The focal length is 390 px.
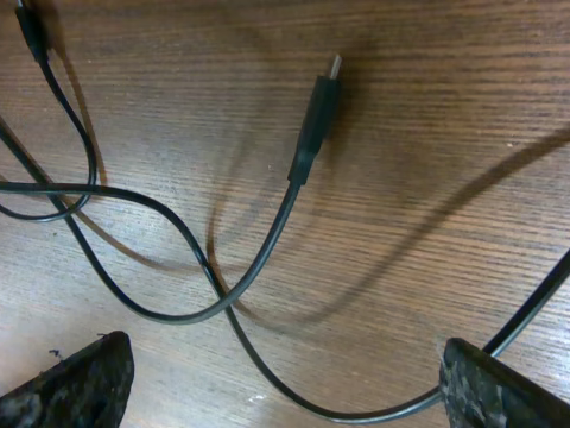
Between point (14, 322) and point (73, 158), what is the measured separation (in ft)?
0.57

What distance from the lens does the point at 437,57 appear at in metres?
0.11

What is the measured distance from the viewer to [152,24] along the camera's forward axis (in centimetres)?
14.4

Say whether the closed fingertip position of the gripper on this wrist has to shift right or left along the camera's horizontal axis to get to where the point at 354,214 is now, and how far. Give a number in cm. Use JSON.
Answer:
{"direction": "right", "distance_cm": 2.4}

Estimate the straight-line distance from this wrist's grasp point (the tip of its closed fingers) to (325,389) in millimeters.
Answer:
92

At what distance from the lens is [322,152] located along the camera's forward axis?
0.436ft

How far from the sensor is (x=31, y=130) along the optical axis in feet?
0.65

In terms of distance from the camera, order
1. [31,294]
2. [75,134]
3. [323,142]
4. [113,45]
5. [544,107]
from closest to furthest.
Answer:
[544,107] → [323,142] → [113,45] → [75,134] → [31,294]

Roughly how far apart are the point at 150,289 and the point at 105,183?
0.192 feet

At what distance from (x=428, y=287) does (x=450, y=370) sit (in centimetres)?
4.8

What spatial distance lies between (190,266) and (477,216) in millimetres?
125

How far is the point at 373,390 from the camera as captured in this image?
16.2 cm

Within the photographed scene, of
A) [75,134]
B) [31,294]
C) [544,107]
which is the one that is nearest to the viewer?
[544,107]

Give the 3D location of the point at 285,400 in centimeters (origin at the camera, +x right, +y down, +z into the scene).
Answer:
(0.0, 9.1, 18.8)

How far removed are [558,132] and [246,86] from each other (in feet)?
0.32

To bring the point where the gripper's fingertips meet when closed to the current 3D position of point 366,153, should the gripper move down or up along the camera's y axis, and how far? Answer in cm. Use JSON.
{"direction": "up", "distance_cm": 5.4}

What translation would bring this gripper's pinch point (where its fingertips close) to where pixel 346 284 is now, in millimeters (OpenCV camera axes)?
(23, -7, 54)

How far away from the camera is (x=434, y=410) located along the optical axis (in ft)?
0.50

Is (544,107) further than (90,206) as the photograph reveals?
No

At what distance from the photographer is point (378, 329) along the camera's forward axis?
150 millimetres

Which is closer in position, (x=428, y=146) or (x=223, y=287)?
(x=428, y=146)

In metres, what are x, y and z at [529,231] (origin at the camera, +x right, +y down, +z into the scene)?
(0.073, 0.005, 0.113)

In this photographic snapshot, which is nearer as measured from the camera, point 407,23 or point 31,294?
point 407,23

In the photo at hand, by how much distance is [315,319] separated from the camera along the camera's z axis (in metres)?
0.16

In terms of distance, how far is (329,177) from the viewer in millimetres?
135

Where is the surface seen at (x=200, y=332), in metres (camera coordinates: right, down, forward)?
(-0.043, 0.060, 0.198)

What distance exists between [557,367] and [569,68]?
0.09 meters
